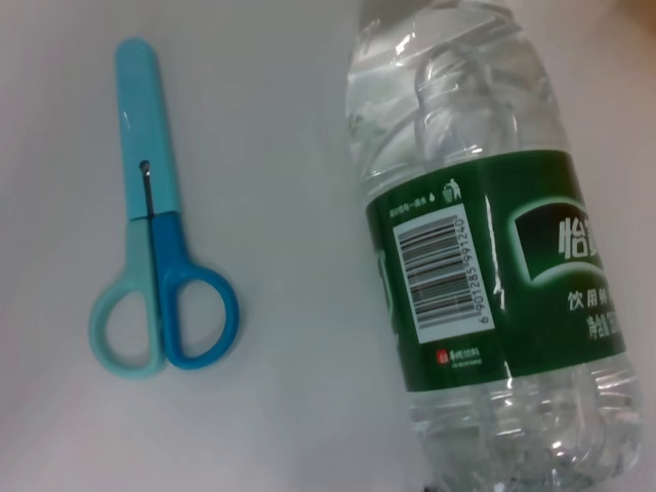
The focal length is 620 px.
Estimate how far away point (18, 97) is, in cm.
23.6
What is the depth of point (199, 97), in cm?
22.7
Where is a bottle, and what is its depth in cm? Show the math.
Position in the image: (523, 384)
Edge pixels: (384, 280), (588, 221)
Size in pixels = sqrt((588 - 384)^2 + (280 - 221)^2) = 212 px
True size ≈ 5.5 cm
Depth = focal length * true size / size in pixels = 620 * 5.5 / 212 = 16.1 cm
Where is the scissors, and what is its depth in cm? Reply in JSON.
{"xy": [158, 269], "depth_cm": 21.3}
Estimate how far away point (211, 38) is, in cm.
23.1
